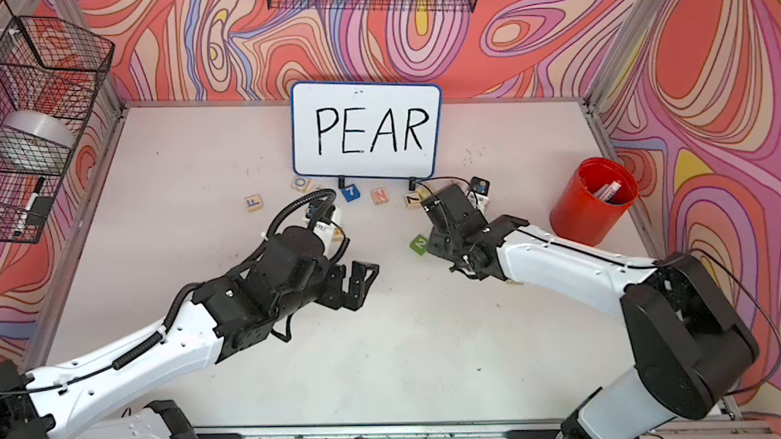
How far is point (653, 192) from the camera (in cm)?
105.5
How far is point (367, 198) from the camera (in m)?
1.055
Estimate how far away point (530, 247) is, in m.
0.605
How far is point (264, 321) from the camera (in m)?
0.587
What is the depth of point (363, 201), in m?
1.049
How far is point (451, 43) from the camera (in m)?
1.149
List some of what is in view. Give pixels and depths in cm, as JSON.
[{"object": "whiteboard with PEAR text", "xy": [355, 130], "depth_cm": 102.6}]
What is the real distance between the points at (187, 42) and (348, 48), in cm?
36.6
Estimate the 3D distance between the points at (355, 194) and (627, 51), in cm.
69.9
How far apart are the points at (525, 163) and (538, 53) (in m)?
0.265
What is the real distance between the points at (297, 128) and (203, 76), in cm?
32.4
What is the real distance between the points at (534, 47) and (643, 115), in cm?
27.1
